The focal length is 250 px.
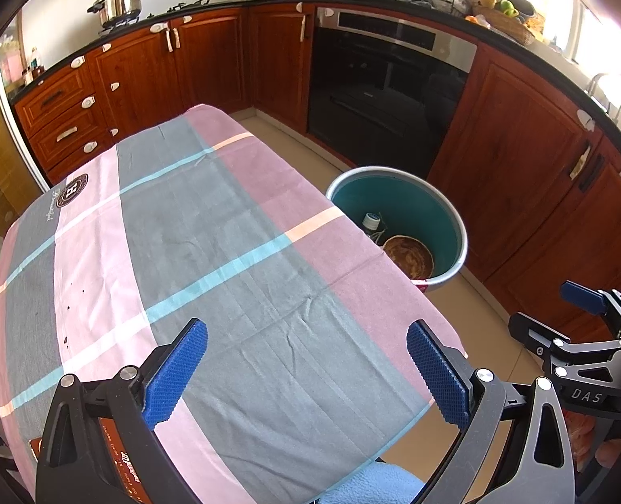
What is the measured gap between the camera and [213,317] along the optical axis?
193 millimetres

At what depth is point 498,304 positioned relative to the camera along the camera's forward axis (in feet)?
2.249

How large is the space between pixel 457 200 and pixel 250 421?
2.487 feet

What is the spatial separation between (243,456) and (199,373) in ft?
0.244

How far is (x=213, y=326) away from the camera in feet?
0.618

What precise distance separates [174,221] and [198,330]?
0.631 ft

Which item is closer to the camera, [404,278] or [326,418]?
[326,418]

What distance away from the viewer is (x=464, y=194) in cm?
61.9

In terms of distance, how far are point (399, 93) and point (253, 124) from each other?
0.955 meters

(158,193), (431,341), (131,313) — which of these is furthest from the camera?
(158,193)

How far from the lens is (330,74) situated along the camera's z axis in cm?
75.4

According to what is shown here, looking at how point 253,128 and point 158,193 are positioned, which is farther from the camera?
point 253,128

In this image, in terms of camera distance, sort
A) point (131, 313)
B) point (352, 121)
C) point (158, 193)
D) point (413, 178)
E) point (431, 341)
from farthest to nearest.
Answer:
point (352, 121) > point (413, 178) > point (158, 193) > point (131, 313) > point (431, 341)

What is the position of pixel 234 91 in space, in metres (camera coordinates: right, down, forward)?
(-0.422, -0.907, 1.136)

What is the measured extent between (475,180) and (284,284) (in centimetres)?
64.2

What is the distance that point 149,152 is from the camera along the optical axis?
32.9cm

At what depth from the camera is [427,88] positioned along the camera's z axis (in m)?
0.520

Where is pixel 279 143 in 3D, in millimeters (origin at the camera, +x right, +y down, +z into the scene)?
(-156, -561, 1187)

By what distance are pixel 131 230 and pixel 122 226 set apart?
2.1 centimetres

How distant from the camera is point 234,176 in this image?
11.63 inches

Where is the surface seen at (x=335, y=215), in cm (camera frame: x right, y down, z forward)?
(2.7, -3.9, 26.5)

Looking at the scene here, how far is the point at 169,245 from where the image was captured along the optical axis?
23.0 centimetres
